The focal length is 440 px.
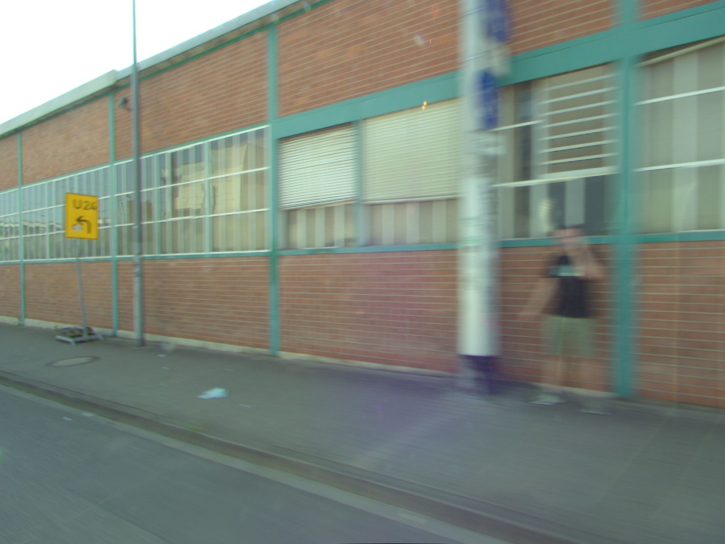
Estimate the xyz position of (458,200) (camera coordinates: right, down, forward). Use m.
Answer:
(1.22, -0.87, 5.59)

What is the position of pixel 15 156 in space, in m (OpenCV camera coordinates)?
(-9.90, -3.16, 13.51)

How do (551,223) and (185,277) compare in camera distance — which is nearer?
(551,223)

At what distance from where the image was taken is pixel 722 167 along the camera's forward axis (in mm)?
3990

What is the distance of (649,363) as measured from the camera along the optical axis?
4.13 metres

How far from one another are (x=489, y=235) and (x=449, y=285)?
1.00 meters

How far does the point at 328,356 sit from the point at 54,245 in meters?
9.42

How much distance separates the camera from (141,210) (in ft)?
29.2

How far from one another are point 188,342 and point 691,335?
788cm

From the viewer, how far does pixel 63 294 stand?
38.6 feet

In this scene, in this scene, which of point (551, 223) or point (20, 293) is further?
point (20, 293)

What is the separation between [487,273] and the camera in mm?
4588

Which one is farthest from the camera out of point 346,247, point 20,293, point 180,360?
point 20,293

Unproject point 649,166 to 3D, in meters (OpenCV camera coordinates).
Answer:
(2.94, -1.04, 4.38)

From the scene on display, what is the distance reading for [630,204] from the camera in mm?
4220

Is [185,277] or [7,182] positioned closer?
[185,277]

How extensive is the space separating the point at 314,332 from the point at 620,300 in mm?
4140

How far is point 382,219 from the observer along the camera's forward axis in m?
6.33

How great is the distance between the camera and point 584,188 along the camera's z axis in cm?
494

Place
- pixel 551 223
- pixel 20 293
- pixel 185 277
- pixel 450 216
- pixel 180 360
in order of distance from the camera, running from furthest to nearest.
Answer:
pixel 20 293 > pixel 185 277 > pixel 180 360 > pixel 450 216 > pixel 551 223

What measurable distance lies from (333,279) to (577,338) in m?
3.47

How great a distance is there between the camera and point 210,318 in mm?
8246

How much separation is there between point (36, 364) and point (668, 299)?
358 inches
